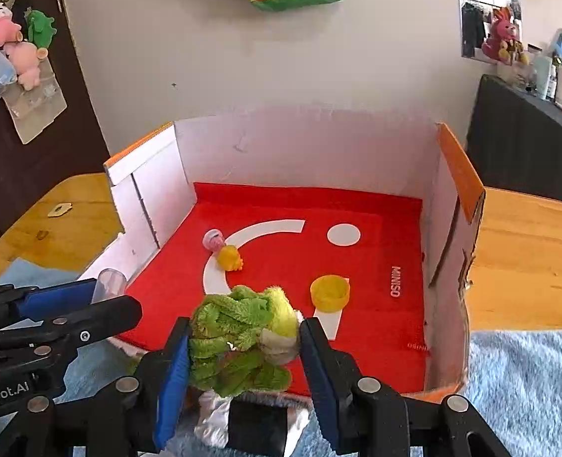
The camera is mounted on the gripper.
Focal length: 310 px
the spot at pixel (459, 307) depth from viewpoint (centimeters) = 16.0
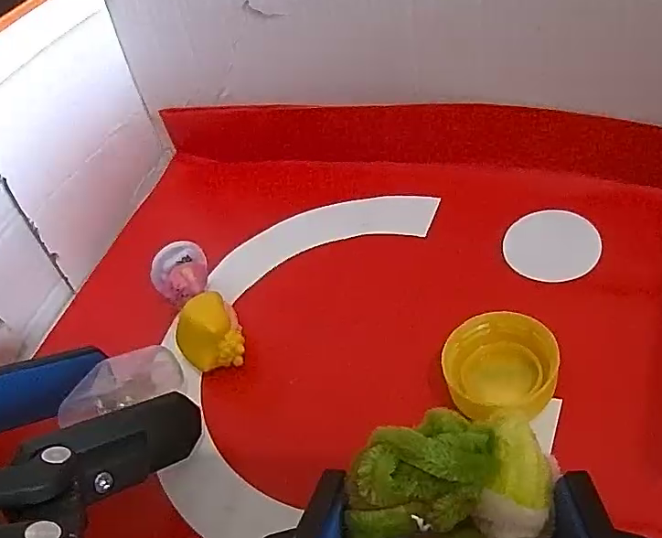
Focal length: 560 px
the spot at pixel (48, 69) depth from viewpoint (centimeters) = 19.8
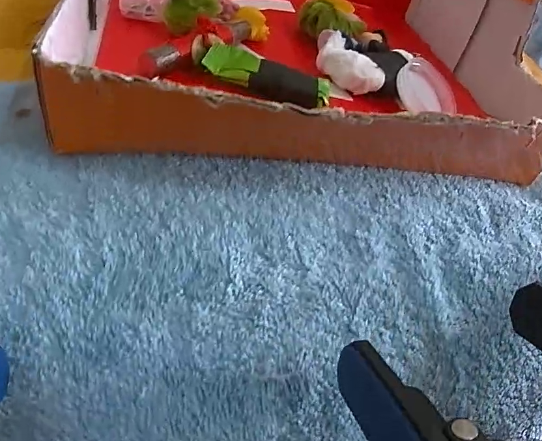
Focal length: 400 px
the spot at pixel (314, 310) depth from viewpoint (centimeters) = 13.4
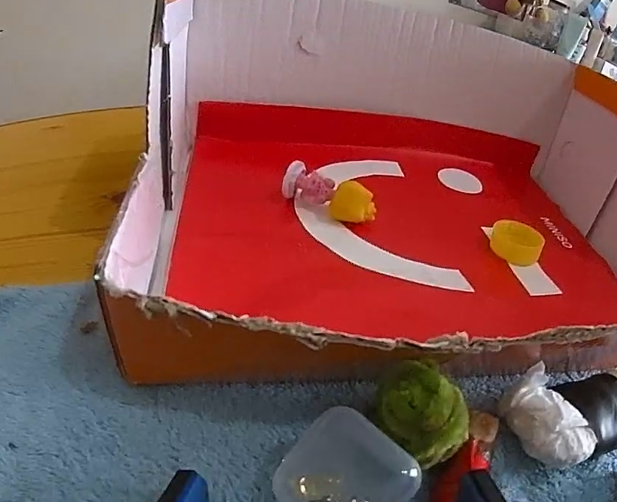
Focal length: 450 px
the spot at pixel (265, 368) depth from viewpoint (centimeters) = 13.6
